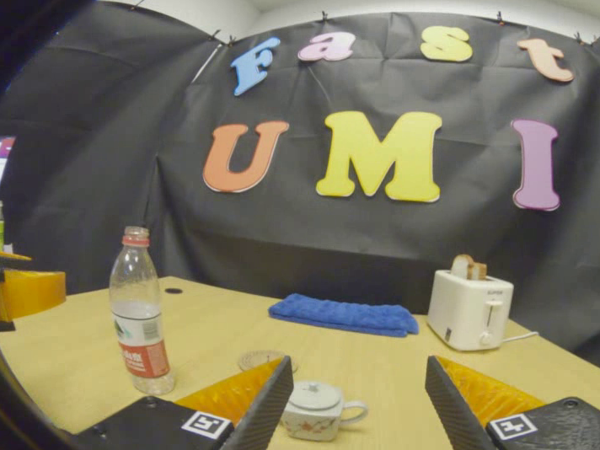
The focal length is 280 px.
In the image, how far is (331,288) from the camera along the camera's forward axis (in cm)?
82.9

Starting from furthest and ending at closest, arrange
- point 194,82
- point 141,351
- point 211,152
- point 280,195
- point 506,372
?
1. point 194,82
2. point 211,152
3. point 280,195
4. point 506,372
5. point 141,351

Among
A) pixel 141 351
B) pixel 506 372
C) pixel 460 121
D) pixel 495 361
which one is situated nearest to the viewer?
pixel 141 351

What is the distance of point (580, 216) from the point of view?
49.4cm

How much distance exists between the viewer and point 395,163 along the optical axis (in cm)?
77.5

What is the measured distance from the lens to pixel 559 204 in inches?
20.81

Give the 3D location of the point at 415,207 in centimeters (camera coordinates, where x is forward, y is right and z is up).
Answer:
(73.5, 32.3, 6.3)

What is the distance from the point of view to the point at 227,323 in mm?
578

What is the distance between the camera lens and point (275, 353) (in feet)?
1.41

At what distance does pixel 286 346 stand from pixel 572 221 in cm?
84.8

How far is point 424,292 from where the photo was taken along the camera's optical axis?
2.339ft

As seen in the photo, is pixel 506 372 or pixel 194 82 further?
pixel 194 82

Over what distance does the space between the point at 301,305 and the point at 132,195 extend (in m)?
0.96

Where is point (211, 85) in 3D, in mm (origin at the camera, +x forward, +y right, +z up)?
(1201, -482, 806)

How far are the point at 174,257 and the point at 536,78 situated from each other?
161.9 cm

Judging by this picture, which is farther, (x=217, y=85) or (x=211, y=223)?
(x=217, y=85)

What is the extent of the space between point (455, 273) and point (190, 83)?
156.8 cm

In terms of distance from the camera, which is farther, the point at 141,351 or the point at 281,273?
the point at 281,273

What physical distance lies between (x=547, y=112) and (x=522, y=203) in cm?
40.0

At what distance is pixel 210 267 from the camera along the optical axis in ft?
3.35

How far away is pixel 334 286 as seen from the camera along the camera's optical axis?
0.83 m

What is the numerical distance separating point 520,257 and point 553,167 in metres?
0.33

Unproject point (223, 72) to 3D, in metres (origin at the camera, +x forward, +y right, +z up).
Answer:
(1.203, -0.438, 0.901)
